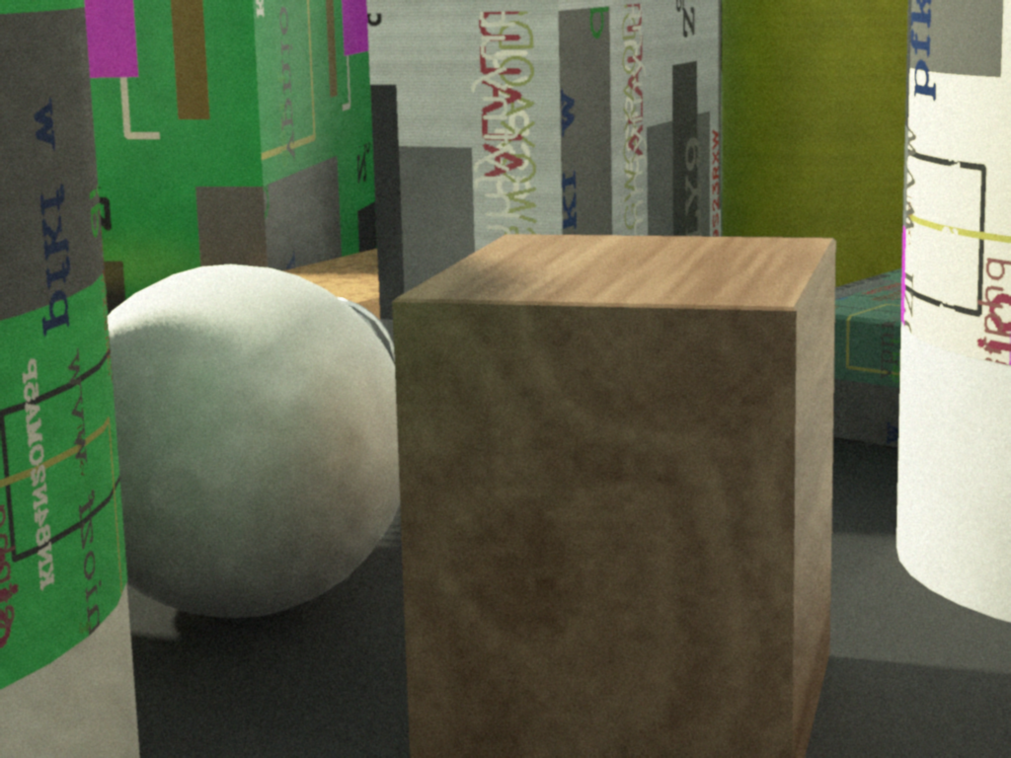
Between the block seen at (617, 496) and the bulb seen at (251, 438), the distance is 6.9 cm.
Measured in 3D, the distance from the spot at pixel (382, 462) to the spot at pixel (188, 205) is 14.8 cm.
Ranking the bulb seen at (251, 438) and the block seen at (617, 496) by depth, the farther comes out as the bulb.
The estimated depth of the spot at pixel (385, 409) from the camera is 28.0 cm.
